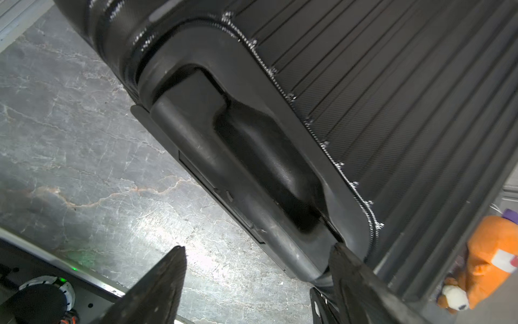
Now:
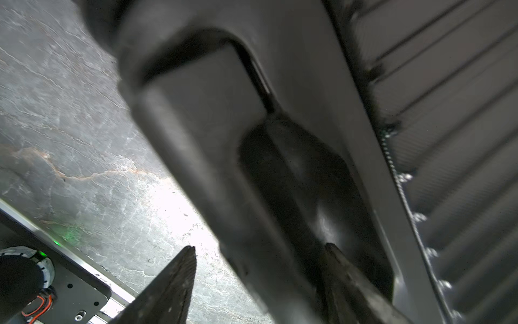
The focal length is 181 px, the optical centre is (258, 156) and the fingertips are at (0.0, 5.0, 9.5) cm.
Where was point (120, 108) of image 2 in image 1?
[116, 138]
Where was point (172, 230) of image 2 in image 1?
[176, 236]
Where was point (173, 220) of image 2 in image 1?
[176, 226]
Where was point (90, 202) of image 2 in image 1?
[100, 225]
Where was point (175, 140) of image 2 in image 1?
[177, 123]
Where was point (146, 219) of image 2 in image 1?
[152, 230]
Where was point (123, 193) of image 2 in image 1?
[128, 211]
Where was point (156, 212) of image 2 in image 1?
[160, 222]
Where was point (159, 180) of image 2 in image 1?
[158, 193]
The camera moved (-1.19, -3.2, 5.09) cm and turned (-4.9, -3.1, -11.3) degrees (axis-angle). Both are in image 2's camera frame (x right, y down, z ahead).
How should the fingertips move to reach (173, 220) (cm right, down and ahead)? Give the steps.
In image 1: (176, 226)
Lens distortion: small
Corrected for the turn = (176, 226) rotated by (4.9, 3.1, 11.3) degrees = (179, 192)
Shift in y = 192 − 220 = -28 px
Pixels from centre = 192 − 156 = 36 px
Depth = (focal length × move down − pixels from centre × move ahead) ÷ shift = (181 × (-3.2) − 36 × 5.09) ÷ (-28) = (-579.2 − 183.24) ÷ (-28) = -762.44 ÷ (-28) = 27.2 cm
Right of the camera ≈ -12.6 cm
Down from the camera ≈ 9.0 cm
Offset = (right, down, depth) − fingertips = (-12.6, 9.0, 27.2) − (0.0, 5.0, 9.5) = (-12.6, 4.0, 17.7) cm
Would closing now pinch that exact spot? no
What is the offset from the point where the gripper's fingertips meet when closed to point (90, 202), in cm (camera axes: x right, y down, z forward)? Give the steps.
In image 1: (100, 225)
Lens distortion: small, but non-square pixels can throw off triangulation
Estimated depth ≈ 24.1 cm
Right of the camera ≈ -22.3 cm
Down from the camera ≈ 5.7 cm
Offset = (right, down, depth) − fingertips = (-22.3, 5.7, 24.1) − (0.0, 5.0, 9.5) = (-22.3, 0.7, 14.6) cm
Would closing now pinch that exact spot? no
